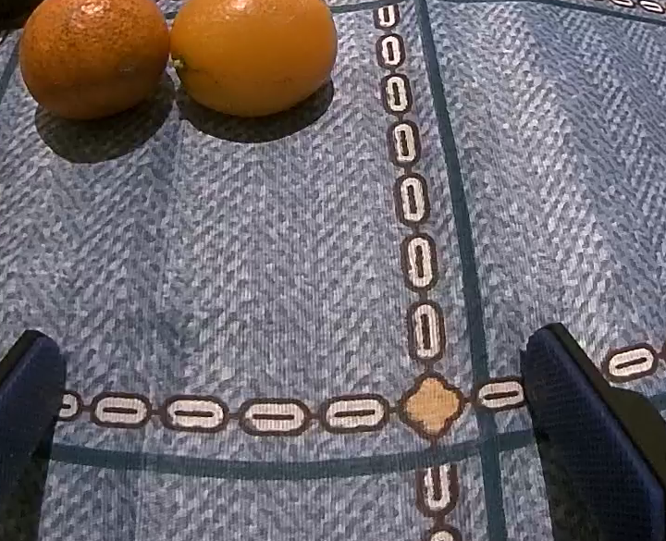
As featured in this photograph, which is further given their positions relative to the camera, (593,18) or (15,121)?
(593,18)

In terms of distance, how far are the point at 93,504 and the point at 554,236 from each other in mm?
116

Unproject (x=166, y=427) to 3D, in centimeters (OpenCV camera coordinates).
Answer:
(-3.2, 3.2, 10.8)

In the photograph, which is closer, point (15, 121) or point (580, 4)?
point (15, 121)

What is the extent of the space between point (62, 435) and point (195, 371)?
0.104 ft

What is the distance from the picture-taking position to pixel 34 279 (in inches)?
4.68

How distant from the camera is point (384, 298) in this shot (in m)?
0.123

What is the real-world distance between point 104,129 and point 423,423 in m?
0.107

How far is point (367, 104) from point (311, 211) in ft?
0.119

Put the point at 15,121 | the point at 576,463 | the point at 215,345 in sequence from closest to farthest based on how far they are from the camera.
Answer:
1. the point at 576,463
2. the point at 215,345
3. the point at 15,121

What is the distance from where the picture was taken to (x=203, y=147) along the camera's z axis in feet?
0.447

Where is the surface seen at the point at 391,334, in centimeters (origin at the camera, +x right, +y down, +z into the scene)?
(1.2, 1.4, 11.9)

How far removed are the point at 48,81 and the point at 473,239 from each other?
10.6cm

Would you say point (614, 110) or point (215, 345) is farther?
point (614, 110)

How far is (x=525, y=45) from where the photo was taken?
156 mm

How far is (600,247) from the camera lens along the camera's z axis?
0.126 m

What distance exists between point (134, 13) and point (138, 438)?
3.72 inches

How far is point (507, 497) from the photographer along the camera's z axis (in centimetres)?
10.3

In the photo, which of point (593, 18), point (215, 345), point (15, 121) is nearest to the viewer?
point (215, 345)

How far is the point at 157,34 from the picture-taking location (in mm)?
121

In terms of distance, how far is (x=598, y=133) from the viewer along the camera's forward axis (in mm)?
142

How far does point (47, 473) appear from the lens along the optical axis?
3.97 inches

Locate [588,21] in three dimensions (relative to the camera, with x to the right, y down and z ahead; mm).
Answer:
(89, -81, 166)
